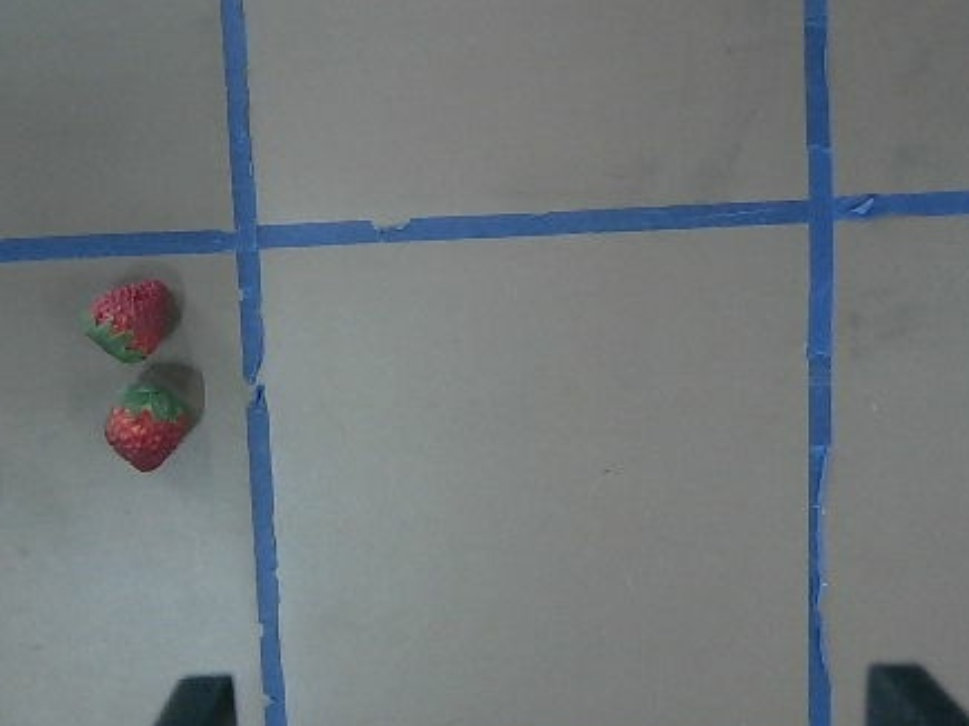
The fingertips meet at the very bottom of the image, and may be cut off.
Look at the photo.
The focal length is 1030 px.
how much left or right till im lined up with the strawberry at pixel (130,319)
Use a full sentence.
The lateral shift required before the jaws line up with the strawberry at pixel (130,319) is 5.9 inches left.

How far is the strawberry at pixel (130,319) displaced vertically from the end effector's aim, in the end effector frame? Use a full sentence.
In the wrist view, the vertical jog that puts the tool tip in line with the strawberry at pixel (130,319) is 1.3 inches up.

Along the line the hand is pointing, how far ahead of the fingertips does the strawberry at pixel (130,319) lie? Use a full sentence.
Only counting the approach direction, the strawberry at pixel (130,319) is forward of the fingertip plane by 10.3 inches.

